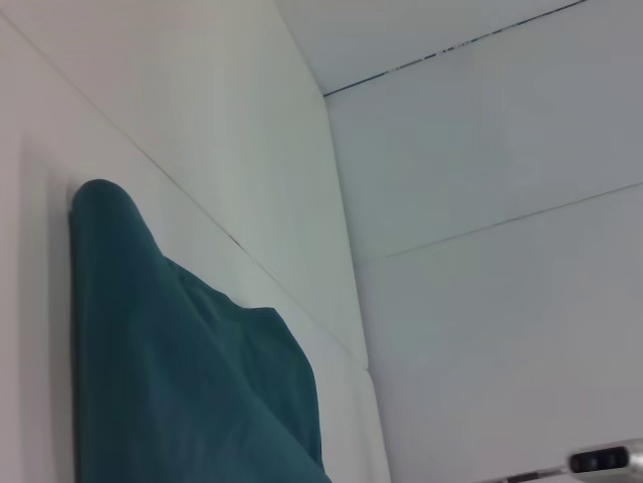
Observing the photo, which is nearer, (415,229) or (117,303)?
(117,303)

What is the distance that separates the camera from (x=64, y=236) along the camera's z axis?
0.333 meters

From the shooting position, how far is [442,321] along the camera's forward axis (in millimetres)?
952

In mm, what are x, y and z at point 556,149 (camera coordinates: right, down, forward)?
(390, -156, 999)

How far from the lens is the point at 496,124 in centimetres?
106.0

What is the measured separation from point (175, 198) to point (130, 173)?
5.9 cm

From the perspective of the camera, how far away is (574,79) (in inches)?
40.90

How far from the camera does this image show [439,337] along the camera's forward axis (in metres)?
0.943

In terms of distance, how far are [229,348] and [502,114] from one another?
76.5 centimetres

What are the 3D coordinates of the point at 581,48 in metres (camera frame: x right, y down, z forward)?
(0.456, -0.337, 1.059)

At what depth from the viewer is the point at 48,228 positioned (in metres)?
0.323

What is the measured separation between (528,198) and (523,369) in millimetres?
276

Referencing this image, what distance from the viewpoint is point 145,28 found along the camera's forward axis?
1.681 ft

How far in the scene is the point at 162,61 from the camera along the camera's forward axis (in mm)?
527

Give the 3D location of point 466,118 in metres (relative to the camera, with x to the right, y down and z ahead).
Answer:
(0.268, -0.225, 1.087)

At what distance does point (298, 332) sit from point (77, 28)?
38.0 centimetres

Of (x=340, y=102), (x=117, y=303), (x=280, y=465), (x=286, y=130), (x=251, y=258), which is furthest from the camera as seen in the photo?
(x=340, y=102)

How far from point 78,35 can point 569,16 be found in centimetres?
95.2

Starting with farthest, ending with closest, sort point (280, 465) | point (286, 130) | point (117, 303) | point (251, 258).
1. point (286, 130)
2. point (251, 258)
3. point (280, 465)
4. point (117, 303)

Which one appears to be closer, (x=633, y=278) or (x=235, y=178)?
(x=235, y=178)

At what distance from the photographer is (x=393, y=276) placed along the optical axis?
39.97 inches

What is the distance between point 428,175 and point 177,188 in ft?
2.182

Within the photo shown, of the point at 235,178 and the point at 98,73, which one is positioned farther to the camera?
the point at 235,178
